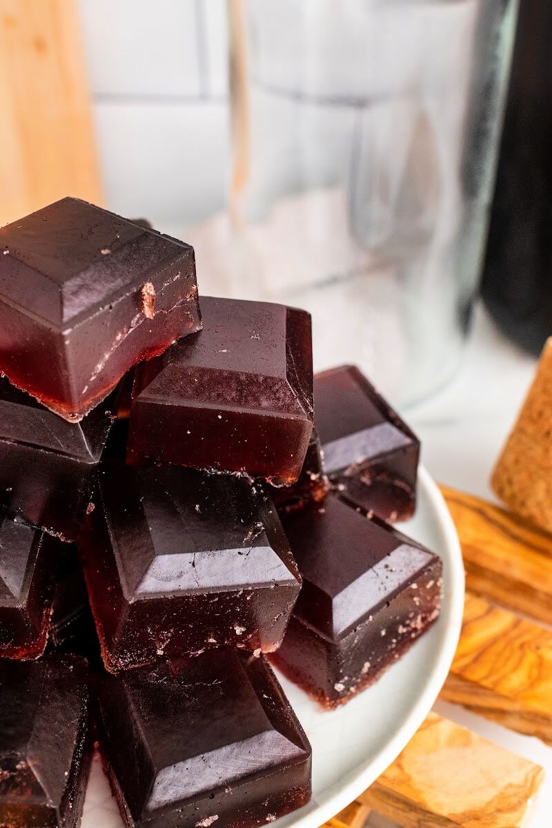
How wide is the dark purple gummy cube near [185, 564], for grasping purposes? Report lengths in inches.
0.8
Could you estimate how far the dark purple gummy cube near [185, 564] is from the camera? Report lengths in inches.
5.5
